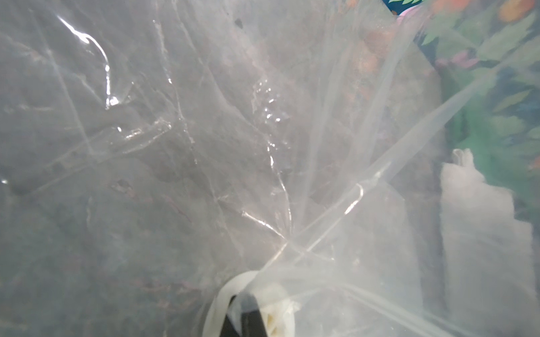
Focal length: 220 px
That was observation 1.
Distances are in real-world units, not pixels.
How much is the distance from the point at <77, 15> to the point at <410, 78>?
Roughly 372 millimetres in a straight line.
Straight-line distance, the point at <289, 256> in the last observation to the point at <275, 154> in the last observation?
Just about 63 millimetres.
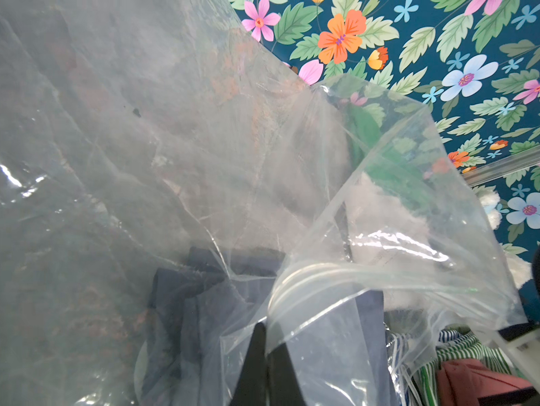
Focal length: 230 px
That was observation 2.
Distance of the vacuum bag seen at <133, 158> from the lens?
The vacuum bag seen at <133, 158> sits about 177 millimetres away.
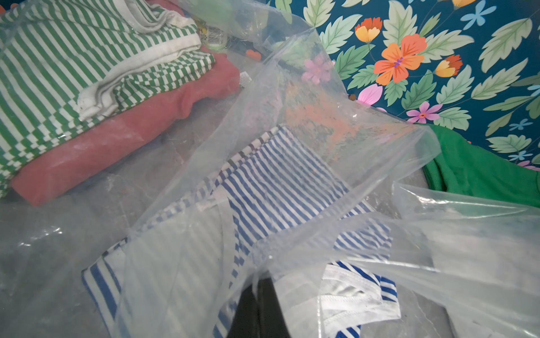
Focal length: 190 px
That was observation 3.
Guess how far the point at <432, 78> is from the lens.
The depth is 345 millimetres.
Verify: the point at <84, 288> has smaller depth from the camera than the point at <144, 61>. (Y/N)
Y
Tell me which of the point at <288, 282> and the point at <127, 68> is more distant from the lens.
The point at <127, 68> lies farther out.
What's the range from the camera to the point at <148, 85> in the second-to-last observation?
Roughly 207 millimetres.
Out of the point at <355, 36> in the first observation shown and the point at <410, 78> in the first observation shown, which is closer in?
The point at <355, 36> in the first observation shown is nearer.
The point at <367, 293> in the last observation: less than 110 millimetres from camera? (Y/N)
N
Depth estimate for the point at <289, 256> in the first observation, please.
Close to 144 millimetres.
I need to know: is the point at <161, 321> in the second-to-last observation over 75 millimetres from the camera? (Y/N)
Y
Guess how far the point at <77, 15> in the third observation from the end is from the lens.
100 millimetres or so.
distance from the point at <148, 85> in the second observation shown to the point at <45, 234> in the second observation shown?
Roughly 140 millimetres in a straight line.
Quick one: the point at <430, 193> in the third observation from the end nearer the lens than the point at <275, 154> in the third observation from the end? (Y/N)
N
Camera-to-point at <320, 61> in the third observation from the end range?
Roughly 210 millimetres from the viewpoint.
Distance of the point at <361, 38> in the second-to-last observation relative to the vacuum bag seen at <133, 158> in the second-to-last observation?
Around 392 millimetres.
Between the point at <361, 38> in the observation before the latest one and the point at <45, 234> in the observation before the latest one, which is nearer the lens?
I'd say the point at <45, 234> in the observation before the latest one.
